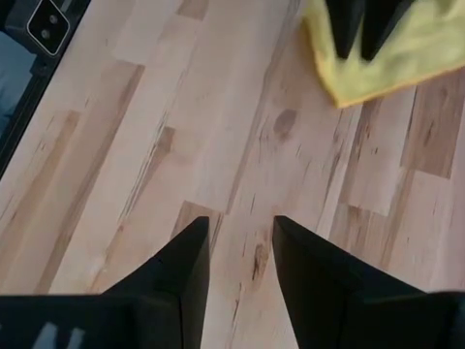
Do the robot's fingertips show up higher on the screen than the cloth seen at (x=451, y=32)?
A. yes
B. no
B. no
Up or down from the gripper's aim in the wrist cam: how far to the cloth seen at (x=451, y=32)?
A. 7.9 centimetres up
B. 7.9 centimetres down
A. 7.9 centimetres up
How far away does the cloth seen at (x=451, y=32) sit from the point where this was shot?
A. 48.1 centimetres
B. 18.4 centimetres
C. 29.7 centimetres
C. 29.7 centimetres
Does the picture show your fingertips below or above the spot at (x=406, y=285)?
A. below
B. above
B. above
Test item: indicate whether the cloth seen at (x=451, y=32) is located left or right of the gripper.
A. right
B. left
A. right
